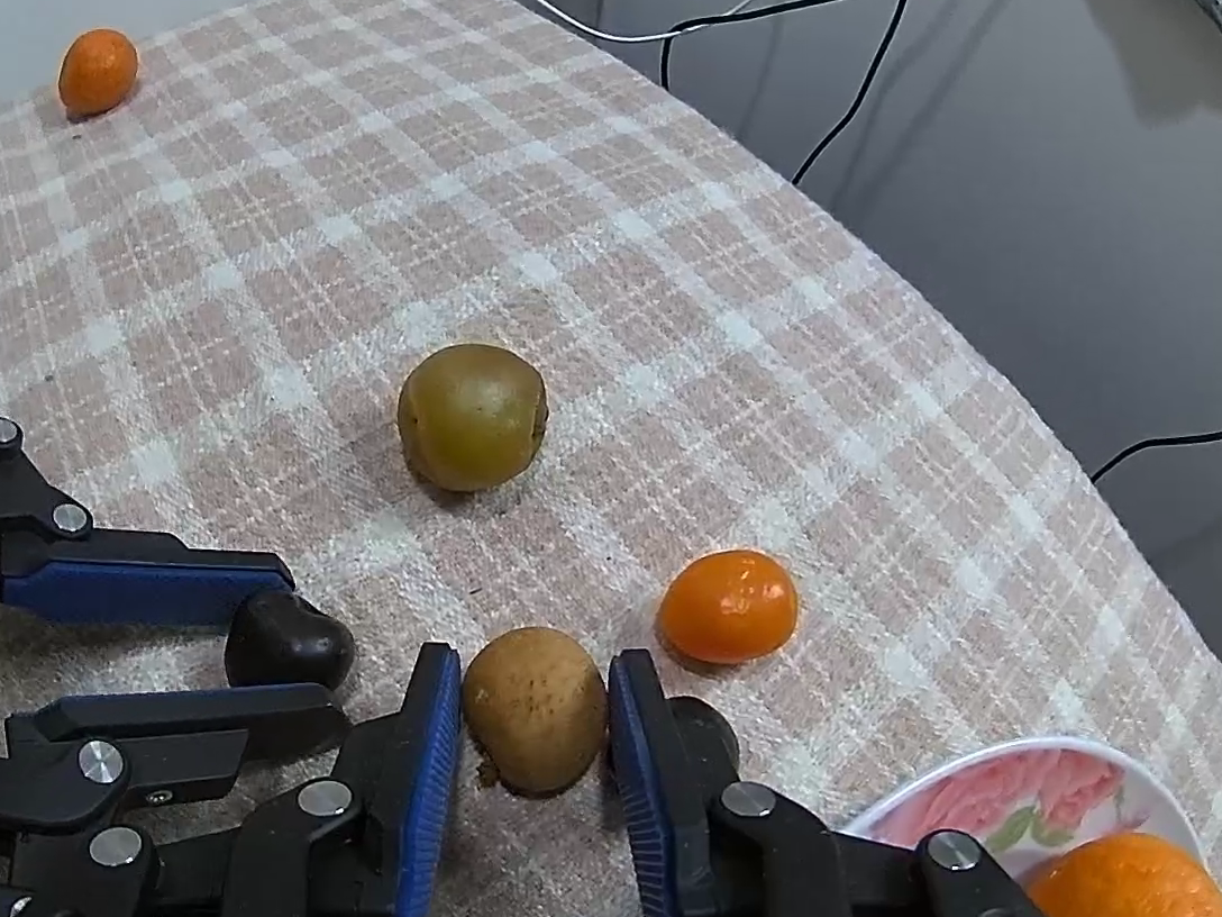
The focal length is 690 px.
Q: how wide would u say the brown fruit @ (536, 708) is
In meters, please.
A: 0.024 meters
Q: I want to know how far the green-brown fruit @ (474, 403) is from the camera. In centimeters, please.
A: 13.9 centimeters
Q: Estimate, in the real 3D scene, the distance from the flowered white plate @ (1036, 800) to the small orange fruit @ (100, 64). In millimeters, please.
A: 391 millimeters
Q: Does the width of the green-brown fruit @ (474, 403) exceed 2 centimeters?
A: yes
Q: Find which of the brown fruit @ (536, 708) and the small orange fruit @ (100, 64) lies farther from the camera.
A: the small orange fruit
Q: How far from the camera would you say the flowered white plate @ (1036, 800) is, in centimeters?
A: 10.7 centimeters
